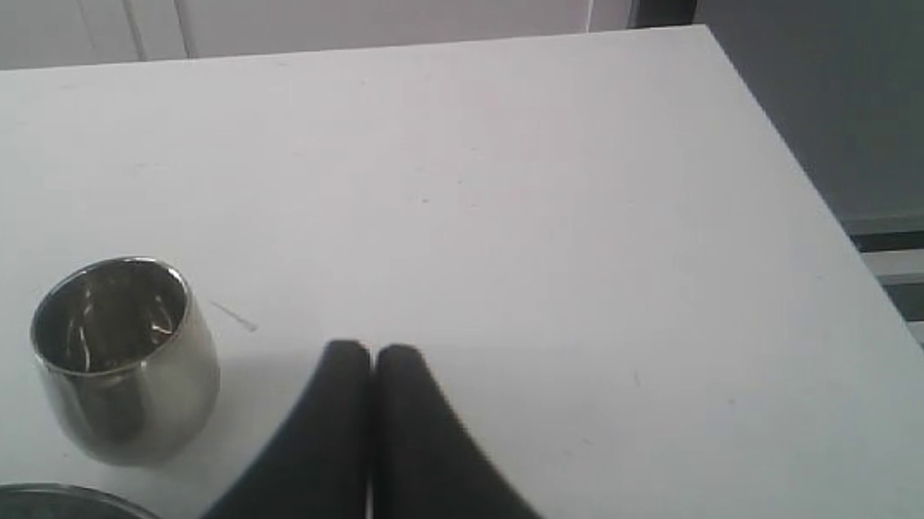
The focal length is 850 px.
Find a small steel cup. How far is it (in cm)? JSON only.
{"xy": [124, 346], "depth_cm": 41.1}
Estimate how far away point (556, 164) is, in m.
0.567
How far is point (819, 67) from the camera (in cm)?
108.6
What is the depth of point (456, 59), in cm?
67.9
